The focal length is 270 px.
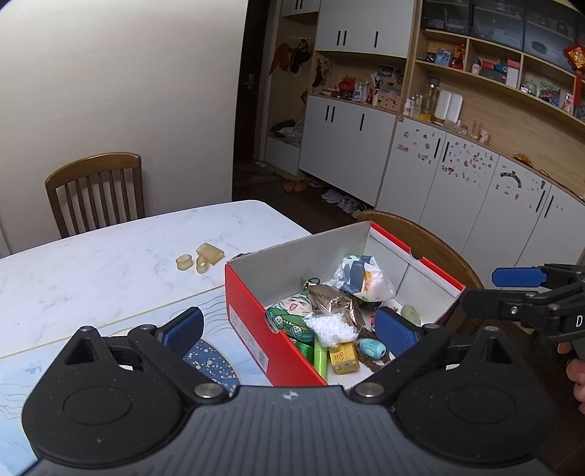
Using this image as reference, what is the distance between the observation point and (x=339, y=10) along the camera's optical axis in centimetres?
172.9

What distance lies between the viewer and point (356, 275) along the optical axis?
1.407 ft

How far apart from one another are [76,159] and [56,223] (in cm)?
30.2

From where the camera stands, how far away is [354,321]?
14.98 inches

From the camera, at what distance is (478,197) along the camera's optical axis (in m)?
1.471

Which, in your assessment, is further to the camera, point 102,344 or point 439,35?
point 439,35

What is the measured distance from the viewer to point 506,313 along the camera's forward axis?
0.421ft

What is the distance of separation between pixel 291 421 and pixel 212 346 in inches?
13.01

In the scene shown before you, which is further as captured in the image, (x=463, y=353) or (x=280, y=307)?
(x=280, y=307)

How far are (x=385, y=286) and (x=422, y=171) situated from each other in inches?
66.68

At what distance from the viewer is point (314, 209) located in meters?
2.459

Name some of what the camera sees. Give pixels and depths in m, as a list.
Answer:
- green-haired doll [289,311]: 0.365 m
- white table [91,263]: 0.432 m
- green stick [320,360]: 0.323 m
- yellow packet [341,357]: 0.317 m
- knotted white bag [362,278]: 0.412 m
- red shoe box [256,330]: 0.300 m

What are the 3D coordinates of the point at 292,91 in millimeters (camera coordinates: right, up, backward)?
(29, 1725, -2776)

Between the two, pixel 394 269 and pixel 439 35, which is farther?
pixel 439 35

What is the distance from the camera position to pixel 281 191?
2.706 meters

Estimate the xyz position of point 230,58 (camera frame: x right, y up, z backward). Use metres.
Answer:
(-0.285, 0.896, -1.087)

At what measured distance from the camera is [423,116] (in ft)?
5.793

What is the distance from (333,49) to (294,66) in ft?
2.785
